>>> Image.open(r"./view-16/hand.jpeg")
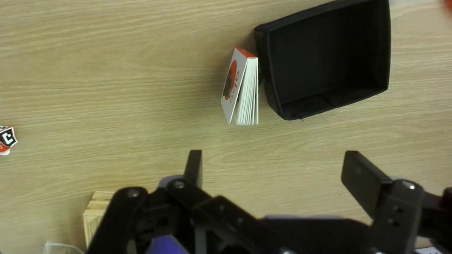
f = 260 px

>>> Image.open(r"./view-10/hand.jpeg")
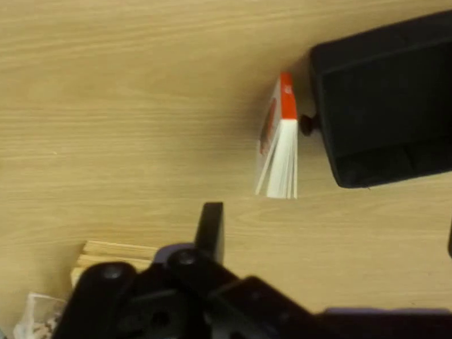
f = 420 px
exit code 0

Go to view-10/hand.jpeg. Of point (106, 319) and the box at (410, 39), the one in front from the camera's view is point (106, 319).
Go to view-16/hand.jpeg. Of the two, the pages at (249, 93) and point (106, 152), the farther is point (106, 152).
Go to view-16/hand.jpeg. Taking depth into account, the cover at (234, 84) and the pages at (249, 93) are 30 mm apart.
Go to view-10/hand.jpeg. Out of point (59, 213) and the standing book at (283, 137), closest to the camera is the standing book at (283, 137).
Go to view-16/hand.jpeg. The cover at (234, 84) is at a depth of 349 mm.
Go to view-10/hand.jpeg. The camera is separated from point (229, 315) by 90 mm.
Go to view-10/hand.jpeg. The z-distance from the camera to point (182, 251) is 117 mm.
